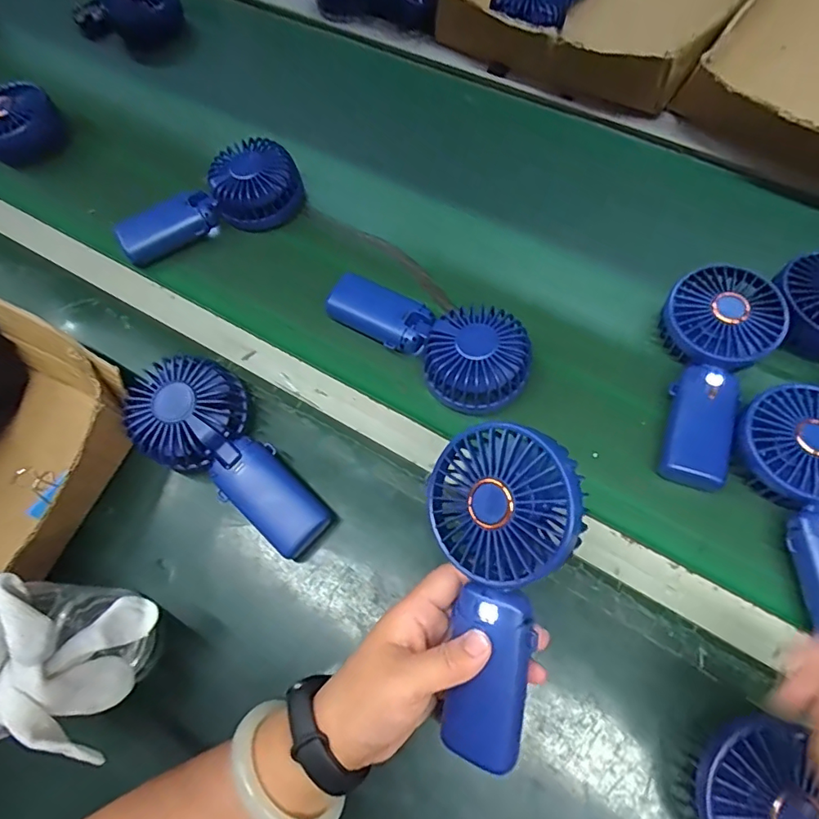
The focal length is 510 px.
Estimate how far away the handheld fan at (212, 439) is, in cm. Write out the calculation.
Edge pixels: (136, 378), (333, 523)
Physical size ≈ 18.5 cm
Size in pixels = √((333 − 136)² + (523 − 378)²) = 245 px
Distance from the camera = focal length × physical size / size in pixels = 510 × 18.5 / 245 = 38.5 cm
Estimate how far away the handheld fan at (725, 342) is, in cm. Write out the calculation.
Edge pixels: (746, 269), (659, 476)
Physical size ≈ 17.9 cm
Size in pixels = √((746 − 659)² + (476 − 269)²) = 225 px
Distance from the camera = focal length × physical size / size in pixels = 510 × 17.9 / 225 = 40.6 cm
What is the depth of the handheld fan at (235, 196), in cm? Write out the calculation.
Edge pixels: (119, 242), (298, 169)
Physical size ≈ 19.8 cm
Size in pixels = √((298 − 119)² + (242 − 169)²) = 193 px
Distance from the camera = focal length × physical size / size in pixels = 510 × 19.8 / 193 = 52.3 cm
